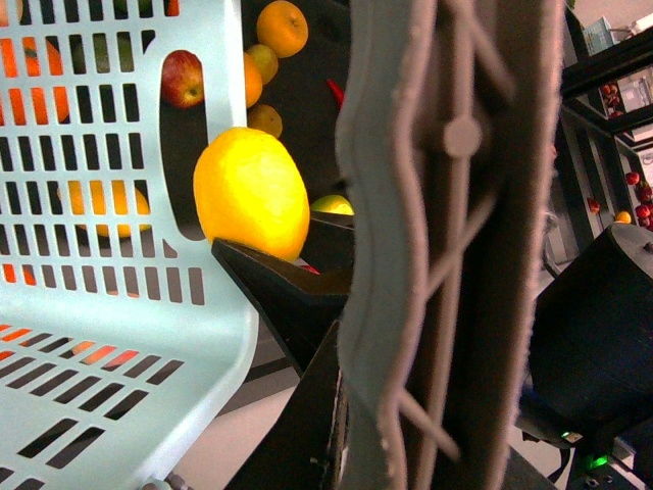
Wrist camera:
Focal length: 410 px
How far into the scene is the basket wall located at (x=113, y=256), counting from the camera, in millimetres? 243 mm.
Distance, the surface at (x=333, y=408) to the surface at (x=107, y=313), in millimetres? 232 mm.
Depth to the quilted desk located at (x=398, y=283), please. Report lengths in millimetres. Not found.
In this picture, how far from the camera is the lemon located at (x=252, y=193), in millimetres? 151 mm.
